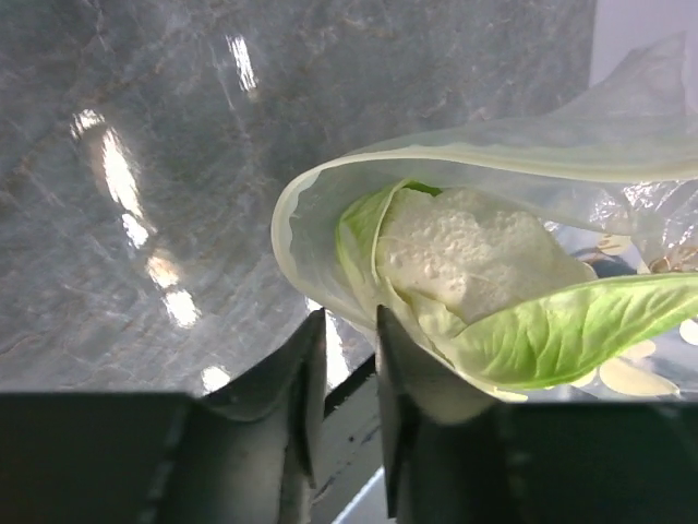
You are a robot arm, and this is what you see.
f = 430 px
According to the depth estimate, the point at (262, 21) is 23 cm from the camera.
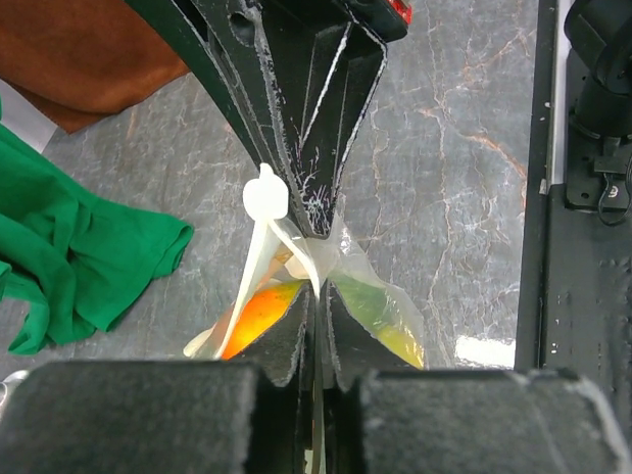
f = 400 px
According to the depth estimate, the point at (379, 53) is 16 cm from the camera.
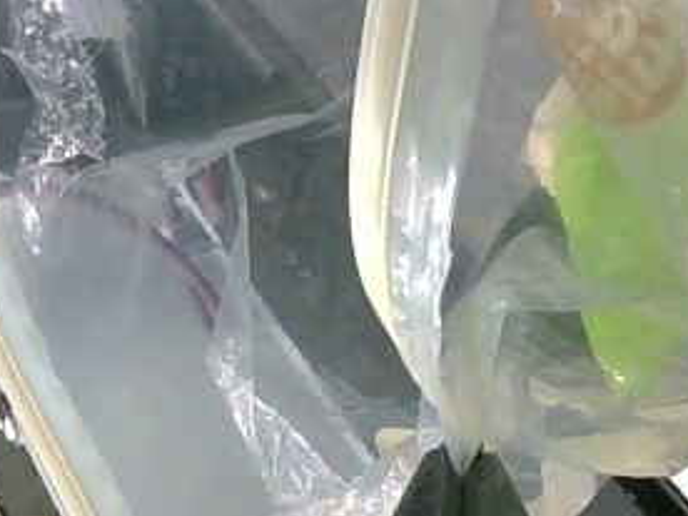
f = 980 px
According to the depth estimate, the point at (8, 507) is 419 cm from the camera.
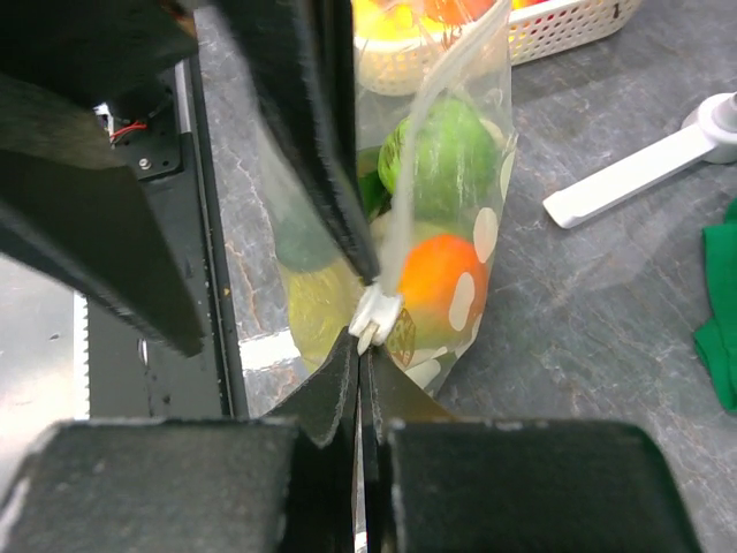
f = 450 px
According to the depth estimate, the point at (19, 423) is 38 cm from the camera.
